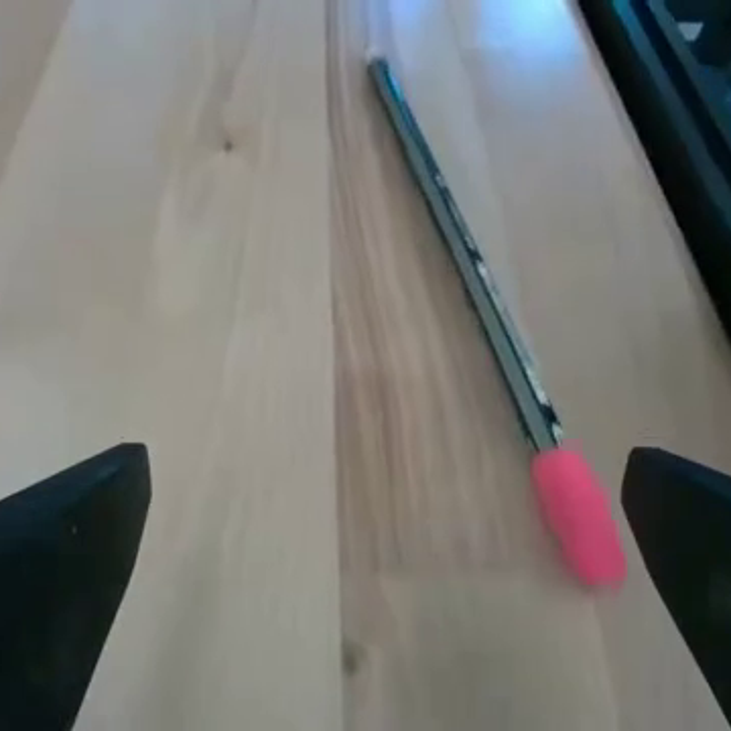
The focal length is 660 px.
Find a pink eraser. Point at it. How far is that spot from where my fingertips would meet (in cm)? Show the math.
Where the fingertips would meet: at (385, 487), depth ≈ 11.0 cm
Pink eraser: at (569, 494), depth ≈ 12.5 cm
Ahead = object depth - fingertip depth = 12.5 - 11.0 = 1.5 cm
Right of the fingertips ≈ 3.7 cm
Down from the fingertips ≈ 0.4 cm
Total distance = sqrt(ahead^2 + right^2 + down^2) = sqrt(1.5^2 + 3.7^2 + 0.4^2) = 4.0 cm
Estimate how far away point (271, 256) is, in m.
0.17
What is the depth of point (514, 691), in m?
0.11
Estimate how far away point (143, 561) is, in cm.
12.6
